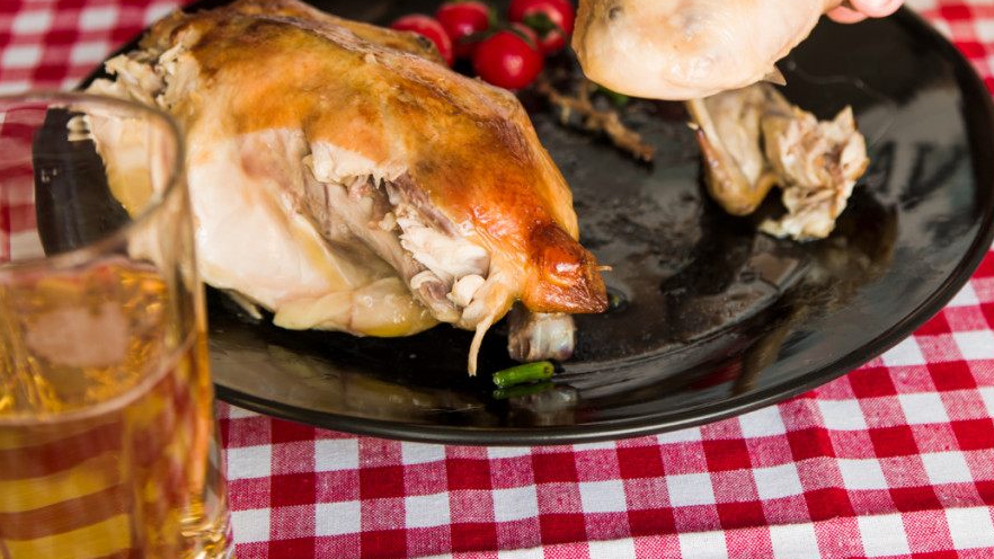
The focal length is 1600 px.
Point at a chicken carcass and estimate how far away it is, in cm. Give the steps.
Pixel: (363, 177)
Endpoints: (133, 52), (596, 311)
Size in pixels = sqrt((596 - 133)^2 + (311 - 52)^2) = 531 px
Actual size: about 16.2 cm
Depth = focal length * actual size / size in pixels = 1600 * 16.2 / 531 = 48.8 cm
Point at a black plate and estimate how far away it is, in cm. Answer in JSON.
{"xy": [655, 239], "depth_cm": 52.9}
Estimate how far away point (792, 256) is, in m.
0.522
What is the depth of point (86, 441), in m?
0.358
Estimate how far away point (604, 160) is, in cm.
56.2
